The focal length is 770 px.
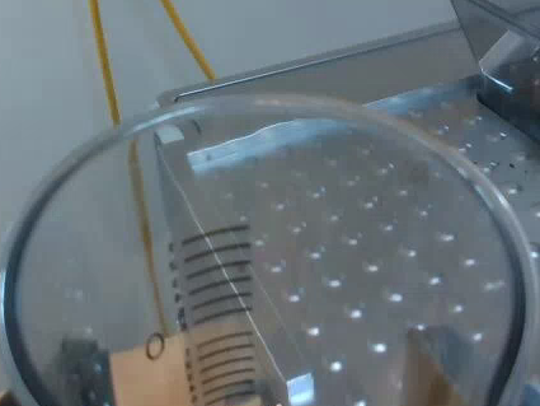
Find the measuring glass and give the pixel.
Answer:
(263, 303)

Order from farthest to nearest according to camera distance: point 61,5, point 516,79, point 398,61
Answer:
point 61,5, point 398,61, point 516,79

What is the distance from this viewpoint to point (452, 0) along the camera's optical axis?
1.224 feet

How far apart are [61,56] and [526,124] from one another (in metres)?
0.763

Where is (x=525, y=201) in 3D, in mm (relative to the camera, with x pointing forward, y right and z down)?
(320, 104, 0)

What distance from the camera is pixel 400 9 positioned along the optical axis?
3.902 ft

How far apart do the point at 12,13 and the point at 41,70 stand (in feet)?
0.264

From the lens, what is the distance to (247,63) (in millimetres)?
1119

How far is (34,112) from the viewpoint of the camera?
1.020 meters

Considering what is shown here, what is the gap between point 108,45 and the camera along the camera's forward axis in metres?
1.013

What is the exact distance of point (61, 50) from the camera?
39.23 inches

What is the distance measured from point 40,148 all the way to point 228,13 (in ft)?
1.042

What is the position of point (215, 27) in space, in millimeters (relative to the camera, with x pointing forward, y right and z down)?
(1068, -76, -242)

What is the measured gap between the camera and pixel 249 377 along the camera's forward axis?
0.144 m

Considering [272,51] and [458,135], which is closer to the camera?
[458,135]

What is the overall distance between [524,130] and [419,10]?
34.89 inches

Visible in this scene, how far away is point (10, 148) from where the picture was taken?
3.385 ft
